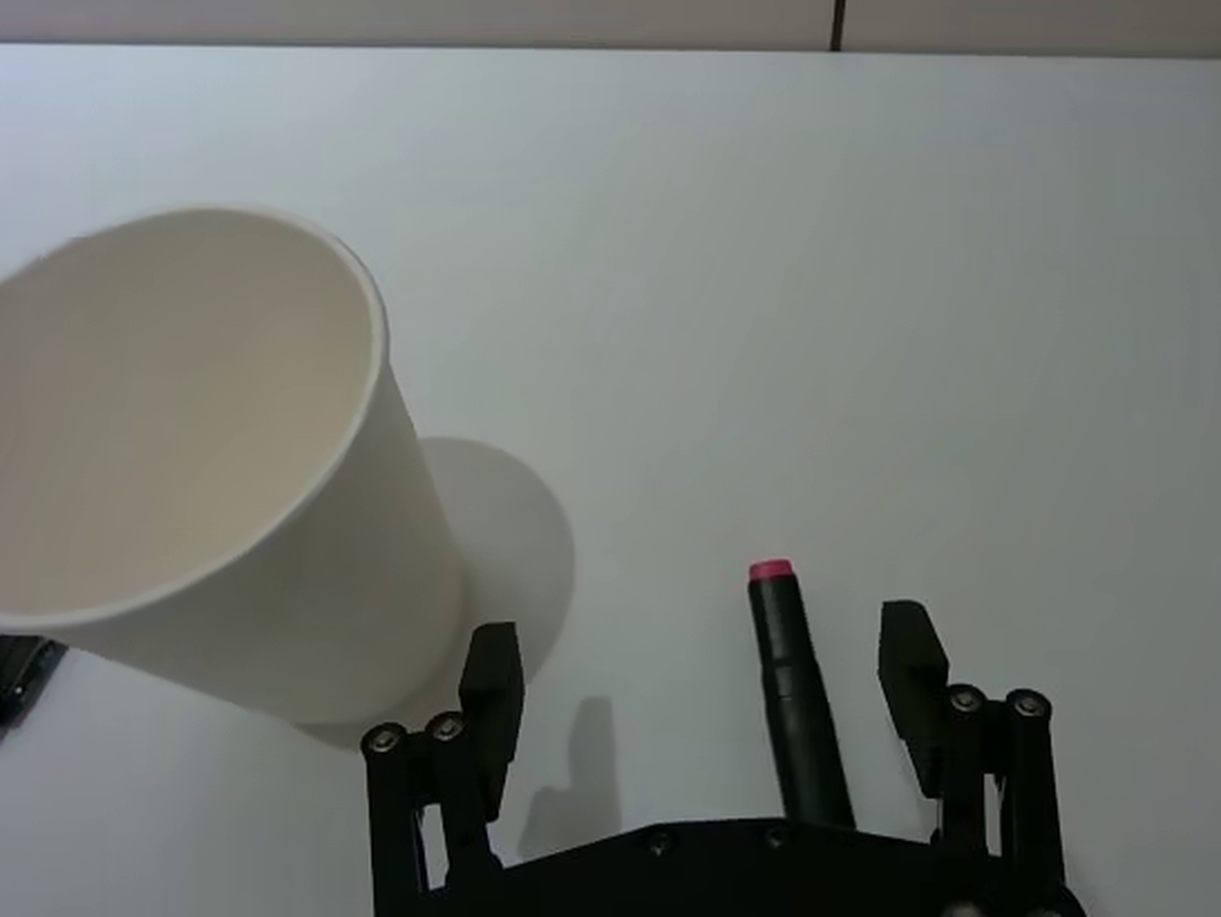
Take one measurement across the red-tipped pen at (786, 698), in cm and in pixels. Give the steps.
True span ≈ 1.5 cm
Edge pixels: (765, 703), (824, 690)
Apparent span = √((824 - 765)² + (703 - 690)²) = 60 px
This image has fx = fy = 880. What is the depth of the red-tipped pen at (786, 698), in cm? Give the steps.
Depth = focal length · true span / apparent span = 880 · 1.5 / 60 = 22.0 cm
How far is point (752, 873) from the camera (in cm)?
11.0
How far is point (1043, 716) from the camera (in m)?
0.142
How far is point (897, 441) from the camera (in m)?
0.273
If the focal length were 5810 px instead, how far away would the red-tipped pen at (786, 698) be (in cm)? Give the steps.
Depth = focal length · true span / apparent span = 5810 · 1.5 / 60 = 145.2 cm
